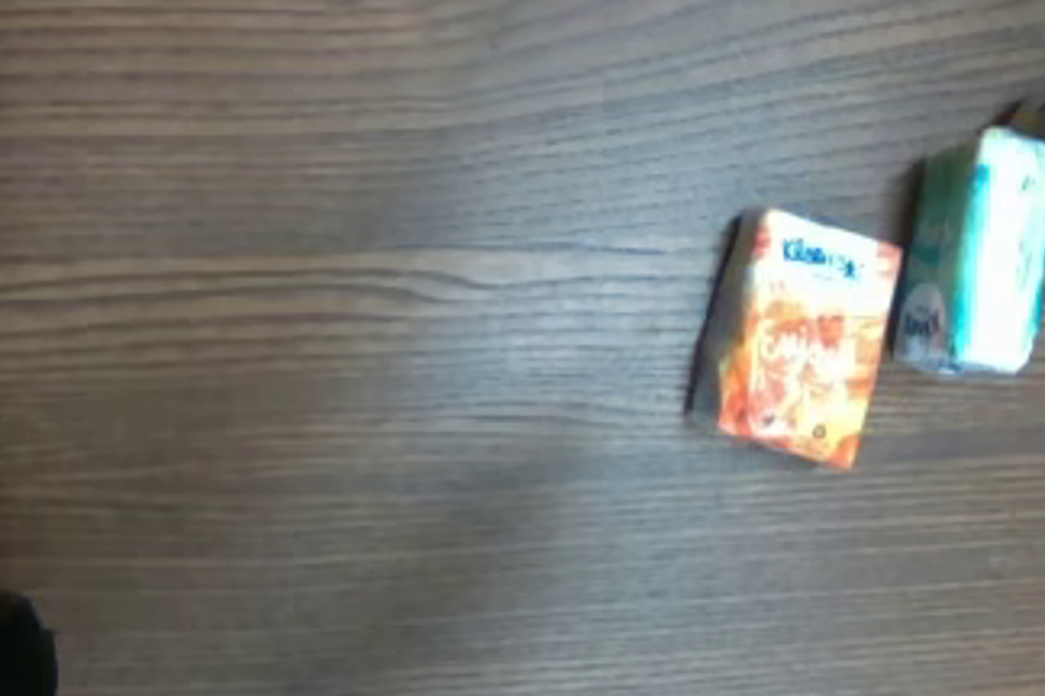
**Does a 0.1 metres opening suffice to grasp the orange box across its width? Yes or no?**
yes

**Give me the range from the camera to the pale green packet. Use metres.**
0.323 metres, roughly.

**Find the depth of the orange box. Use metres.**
It's 0.337 metres away.

